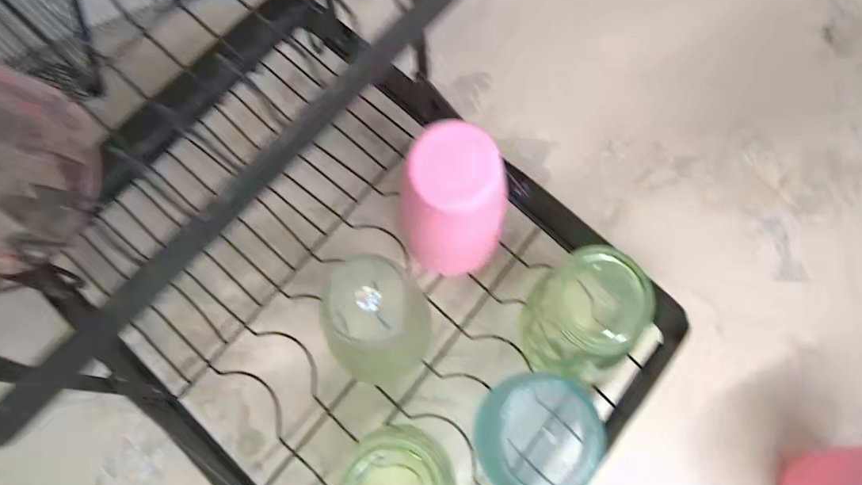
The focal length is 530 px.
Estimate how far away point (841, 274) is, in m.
0.456
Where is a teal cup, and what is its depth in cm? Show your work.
Pixel: (539, 437)
Edges: (475, 426), (606, 450)
Apparent size = √((606 − 475)² + (450 − 426)²) = 133 px
True size ≈ 7.0 cm
Depth = focal length × true size / apparent size = 530 × 7.0 / 133 = 27.9 cm
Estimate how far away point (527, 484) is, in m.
0.273
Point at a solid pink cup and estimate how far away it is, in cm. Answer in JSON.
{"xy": [451, 196], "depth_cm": 32.4}
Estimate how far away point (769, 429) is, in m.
0.418
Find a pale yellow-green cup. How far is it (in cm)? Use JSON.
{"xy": [375, 318], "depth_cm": 30.9}
